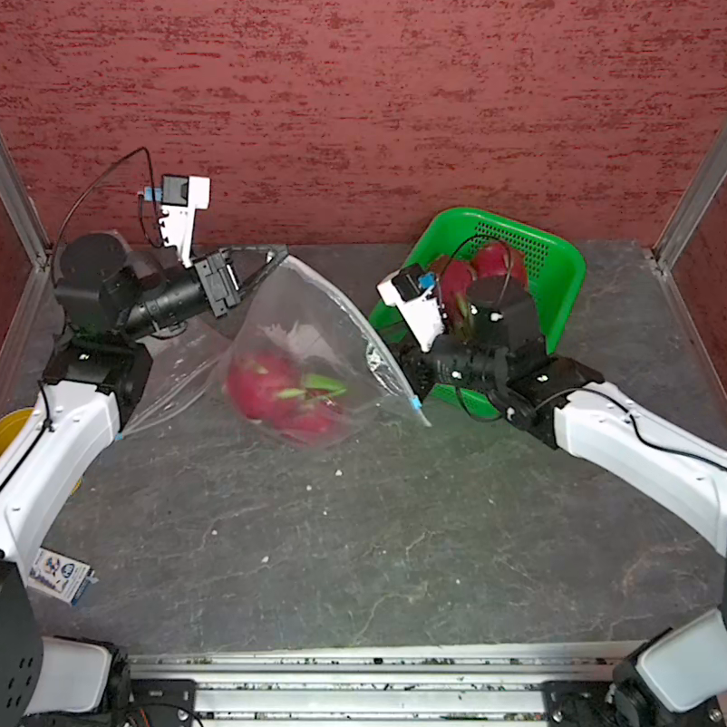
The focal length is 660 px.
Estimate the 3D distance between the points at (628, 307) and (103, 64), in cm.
95.5
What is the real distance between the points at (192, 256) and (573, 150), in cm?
73.7
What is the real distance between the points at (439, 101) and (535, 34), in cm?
16.2
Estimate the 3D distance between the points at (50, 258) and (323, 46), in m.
0.664
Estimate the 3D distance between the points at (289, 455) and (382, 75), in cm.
58.3
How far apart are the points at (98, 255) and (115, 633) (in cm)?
51.0
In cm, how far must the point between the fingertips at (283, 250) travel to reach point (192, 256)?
10.3
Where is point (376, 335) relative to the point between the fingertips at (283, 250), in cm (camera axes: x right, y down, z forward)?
10.2, 9.2, 2.4
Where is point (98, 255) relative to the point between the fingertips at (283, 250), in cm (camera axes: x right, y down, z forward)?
-15.6, 1.5, -12.1
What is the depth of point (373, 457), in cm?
96.7
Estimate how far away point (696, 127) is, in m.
1.063
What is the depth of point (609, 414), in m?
0.577
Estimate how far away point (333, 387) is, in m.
0.821
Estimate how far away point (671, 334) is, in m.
1.124
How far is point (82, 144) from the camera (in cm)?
108.9
